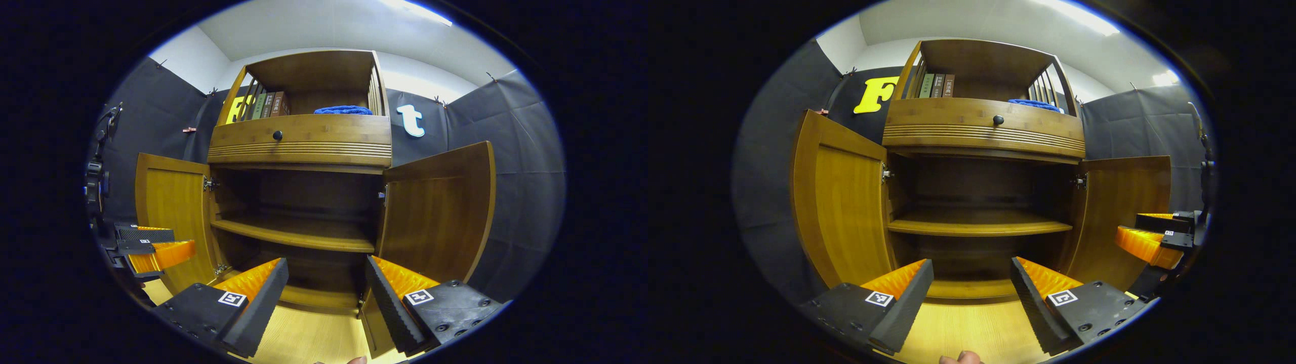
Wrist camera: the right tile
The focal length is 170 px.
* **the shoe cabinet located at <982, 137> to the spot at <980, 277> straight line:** 58.2 cm
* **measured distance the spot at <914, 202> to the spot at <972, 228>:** 36.1 cm
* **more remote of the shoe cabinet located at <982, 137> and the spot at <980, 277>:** the spot at <980, 277>
